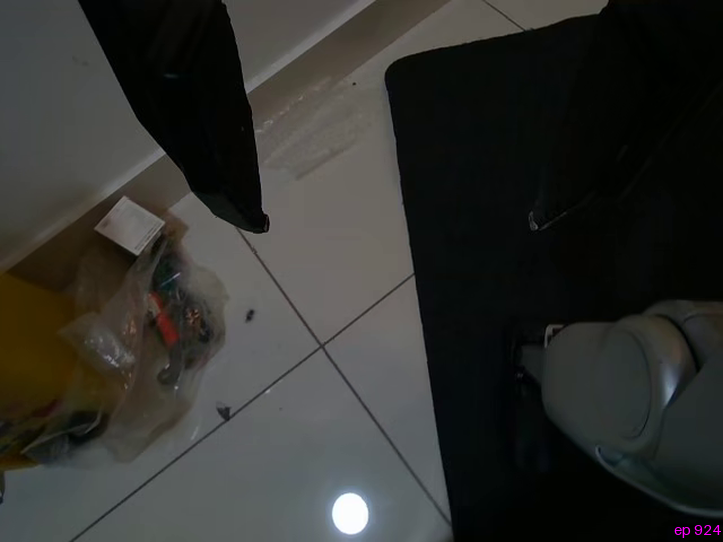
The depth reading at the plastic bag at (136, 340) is 56.4 centimetres.
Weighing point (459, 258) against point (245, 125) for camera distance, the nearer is point (245, 125).
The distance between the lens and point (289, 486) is 57.1 centimetres.
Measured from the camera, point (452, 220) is 64.0 centimetres away.
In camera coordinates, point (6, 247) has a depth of 58.2 centimetres.
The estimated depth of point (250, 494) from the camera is 57.6 centimetres.
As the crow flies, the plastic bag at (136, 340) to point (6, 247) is 22.0 centimetres.
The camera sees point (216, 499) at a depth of 58.2 centimetres.
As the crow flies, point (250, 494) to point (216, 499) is 4.8 centimetres.
